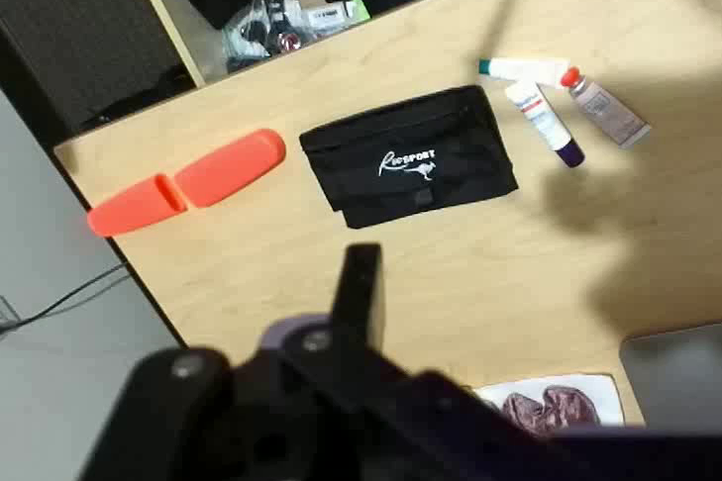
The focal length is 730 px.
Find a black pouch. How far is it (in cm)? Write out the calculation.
Location: (410, 158)
Opposite edges: (319, 181), (500, 136)
Size in the image = √((500 − 319)² + (181 − 136)²) = 187 px
Real size ≈ 16.6 cm
Depth = focal length × real size ÷ size in the image = 730 × 16.6 ÷ 187 = 64.8 cm
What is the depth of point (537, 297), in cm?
68.1
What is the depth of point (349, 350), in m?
0.114
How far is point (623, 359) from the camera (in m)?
0.680
